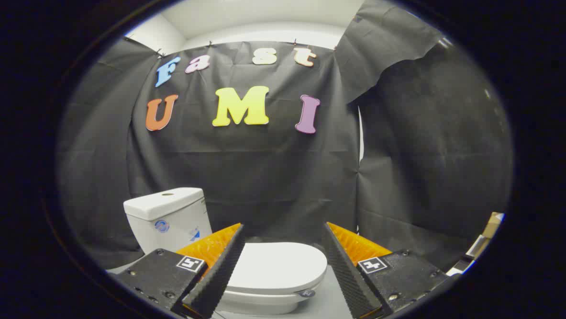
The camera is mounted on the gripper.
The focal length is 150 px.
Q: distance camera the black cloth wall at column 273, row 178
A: 1080 mm
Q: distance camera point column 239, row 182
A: 1043 mm
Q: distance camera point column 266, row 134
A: 1059 mm
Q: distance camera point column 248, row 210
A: 1055 mm
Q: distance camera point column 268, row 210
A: 1077 mm
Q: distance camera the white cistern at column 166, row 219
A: 312 mm
